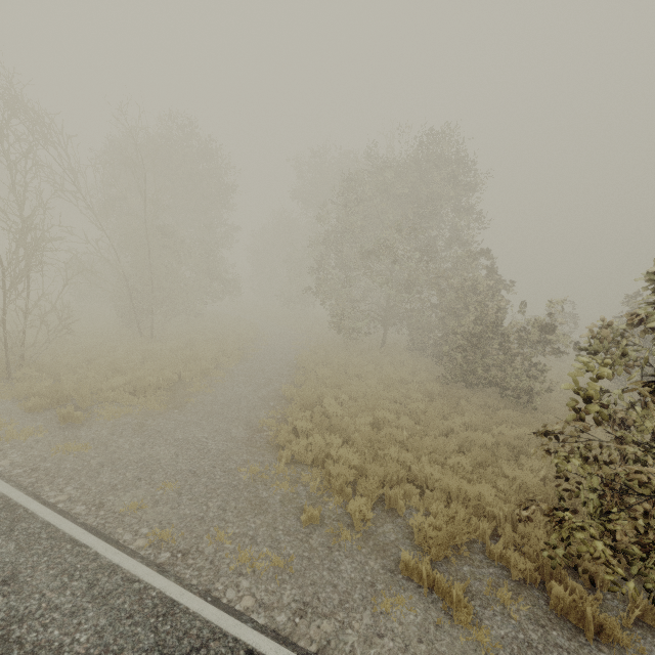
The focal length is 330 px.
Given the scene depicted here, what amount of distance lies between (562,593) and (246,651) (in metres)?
4.28

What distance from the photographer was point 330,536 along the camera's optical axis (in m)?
5.53

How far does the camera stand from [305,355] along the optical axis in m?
17.2

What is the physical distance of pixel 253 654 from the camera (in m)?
3.57

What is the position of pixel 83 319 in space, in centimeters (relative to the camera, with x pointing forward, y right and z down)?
(2062, -1537, -48)

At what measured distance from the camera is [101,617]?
3.76m

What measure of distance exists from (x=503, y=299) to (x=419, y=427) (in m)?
6.85

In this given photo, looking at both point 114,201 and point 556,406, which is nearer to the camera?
point 556,406

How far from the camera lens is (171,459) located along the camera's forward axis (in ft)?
23.9

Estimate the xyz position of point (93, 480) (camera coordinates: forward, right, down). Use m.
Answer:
(6.34, -4.53, 2.96)

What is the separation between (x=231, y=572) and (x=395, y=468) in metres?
3.84

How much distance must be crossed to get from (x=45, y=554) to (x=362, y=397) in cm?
987

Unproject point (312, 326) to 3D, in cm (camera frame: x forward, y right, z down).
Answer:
(2655, -120, -4)

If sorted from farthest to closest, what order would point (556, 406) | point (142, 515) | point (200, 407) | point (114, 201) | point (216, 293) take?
1. point (216, 293)
2. point (114, 201)
3. point (556, 406)
4. point (200, 407)
5. point (142, 515)

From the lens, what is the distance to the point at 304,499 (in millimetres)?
6383

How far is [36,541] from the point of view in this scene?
4.67 m

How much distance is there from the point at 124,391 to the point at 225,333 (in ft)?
31.7

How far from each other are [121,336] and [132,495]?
13.3 m

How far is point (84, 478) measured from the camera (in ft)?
20.9

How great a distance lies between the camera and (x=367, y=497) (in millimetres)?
6473

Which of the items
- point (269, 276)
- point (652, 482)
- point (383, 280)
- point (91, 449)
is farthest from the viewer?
point (269, 276)

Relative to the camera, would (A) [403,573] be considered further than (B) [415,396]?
No

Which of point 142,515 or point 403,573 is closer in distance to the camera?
point 403,573
